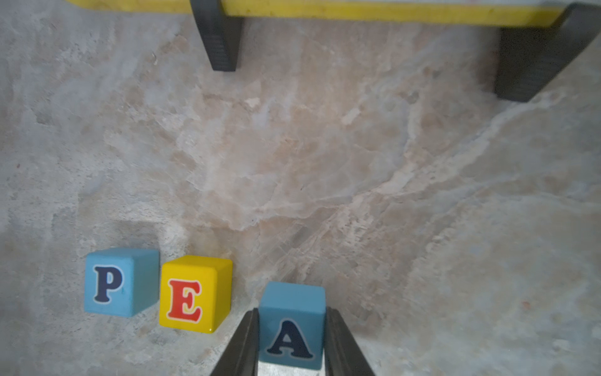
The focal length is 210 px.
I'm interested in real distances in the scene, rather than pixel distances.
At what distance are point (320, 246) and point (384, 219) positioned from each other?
36mm

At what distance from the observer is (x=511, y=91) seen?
3.65 inches

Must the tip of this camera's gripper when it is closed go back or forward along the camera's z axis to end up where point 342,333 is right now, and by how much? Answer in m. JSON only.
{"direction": "back", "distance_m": 0.018}

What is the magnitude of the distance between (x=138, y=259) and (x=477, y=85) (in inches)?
7.63

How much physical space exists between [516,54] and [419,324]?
0.405 ft

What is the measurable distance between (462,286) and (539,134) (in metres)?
0.077

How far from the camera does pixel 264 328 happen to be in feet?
0.279

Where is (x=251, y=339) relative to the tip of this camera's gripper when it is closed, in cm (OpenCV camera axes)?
(-1.5, -0.5, -2.2)

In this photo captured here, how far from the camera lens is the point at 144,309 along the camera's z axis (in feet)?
0.382

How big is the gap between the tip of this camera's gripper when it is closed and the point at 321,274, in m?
0.027

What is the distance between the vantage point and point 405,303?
0.354 feet

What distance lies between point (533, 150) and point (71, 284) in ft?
0.891

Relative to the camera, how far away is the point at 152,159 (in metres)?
0.130

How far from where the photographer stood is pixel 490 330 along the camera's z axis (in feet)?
0.336

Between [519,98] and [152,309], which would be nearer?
[519,98]

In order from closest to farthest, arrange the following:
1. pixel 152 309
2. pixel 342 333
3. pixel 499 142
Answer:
pixel 342 333
pixel 499 142
pixel 152 309

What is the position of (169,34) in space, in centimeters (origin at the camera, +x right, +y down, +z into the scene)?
(-7.5, -9.3, 12.9)

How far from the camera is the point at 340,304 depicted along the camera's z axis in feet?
0.369

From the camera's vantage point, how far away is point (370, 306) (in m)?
0.110

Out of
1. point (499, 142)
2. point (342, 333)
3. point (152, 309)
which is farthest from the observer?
point (152, 309)

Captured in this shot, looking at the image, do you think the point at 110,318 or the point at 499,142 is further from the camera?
the point at 110,318

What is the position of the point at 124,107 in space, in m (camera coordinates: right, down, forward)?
(-0.106, -0.053, 0.133)

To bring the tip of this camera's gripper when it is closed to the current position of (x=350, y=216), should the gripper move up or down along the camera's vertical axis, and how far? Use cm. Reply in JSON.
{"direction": "up", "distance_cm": 4.1}

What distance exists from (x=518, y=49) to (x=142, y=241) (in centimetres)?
21.1

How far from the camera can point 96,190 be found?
0.135 meters

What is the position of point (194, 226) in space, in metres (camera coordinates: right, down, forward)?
(-0.058, 0.016, 0.125)

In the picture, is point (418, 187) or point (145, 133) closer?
point (418, 187)
